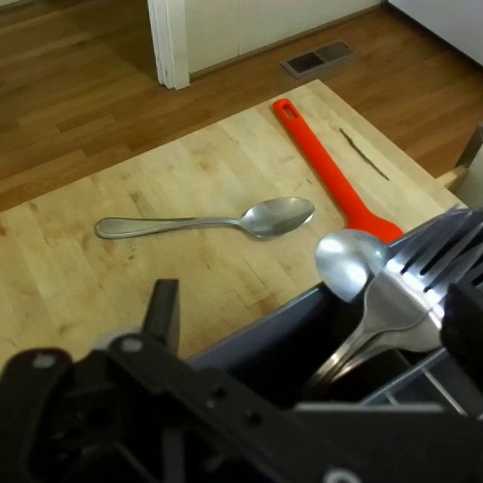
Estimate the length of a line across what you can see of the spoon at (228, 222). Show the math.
Actual size ≈ 18.8 cm
Edge pixels: (102, 237), (313, 213)
Apparent size = √((313 − 102)² + (237 − 213)²) = 212 px
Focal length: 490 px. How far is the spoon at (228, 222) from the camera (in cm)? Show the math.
Depth = focal length × actual size / apparent size = 490 × 18.8 / 212 = 43.5 cm
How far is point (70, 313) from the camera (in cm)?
40.1
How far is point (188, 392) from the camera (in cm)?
9.1
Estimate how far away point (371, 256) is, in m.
0.231
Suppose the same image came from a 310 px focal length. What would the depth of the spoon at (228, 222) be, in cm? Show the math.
Depth = focal length × actual size / apparent size = 310 × 18.8 / 212 = 27.5 cm
